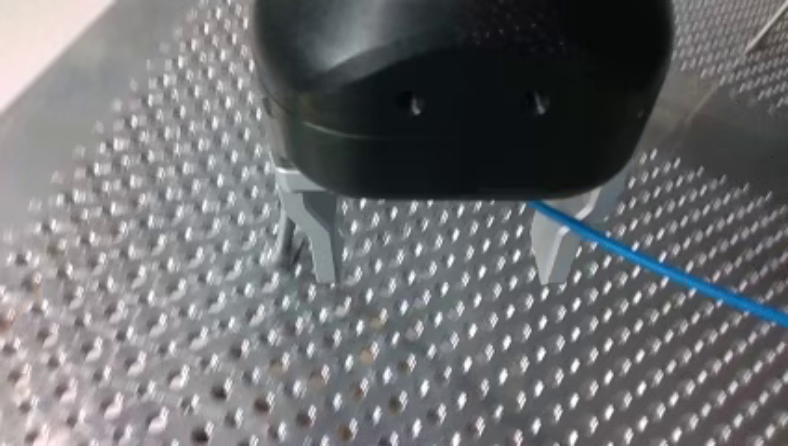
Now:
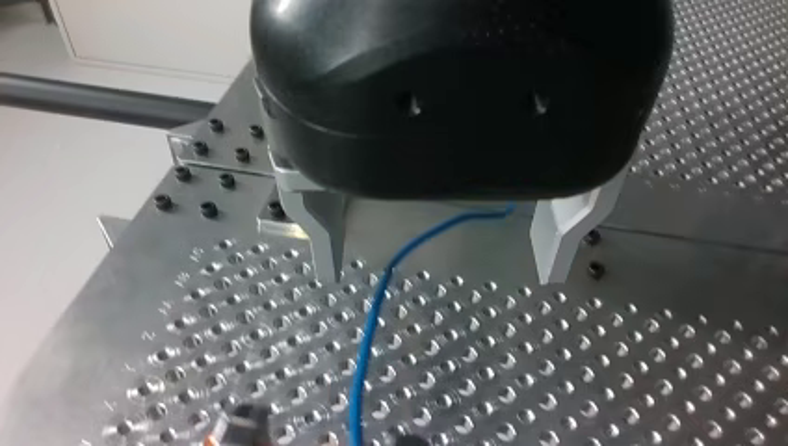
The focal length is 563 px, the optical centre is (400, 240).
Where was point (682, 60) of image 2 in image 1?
out of view
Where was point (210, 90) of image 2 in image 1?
out of view
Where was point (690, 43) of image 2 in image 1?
out of view
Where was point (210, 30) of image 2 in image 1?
out of view
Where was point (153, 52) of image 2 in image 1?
out of view
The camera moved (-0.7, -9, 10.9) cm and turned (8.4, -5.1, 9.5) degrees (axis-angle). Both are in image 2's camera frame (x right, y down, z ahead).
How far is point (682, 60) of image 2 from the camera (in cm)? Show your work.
Same point in image 1: out of view, so can't triangulate
Depth: about 55.9 cm
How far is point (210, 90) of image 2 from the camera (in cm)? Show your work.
Same point in image 1: out of view, so can't triangulate
Depth: about 170.3 cm
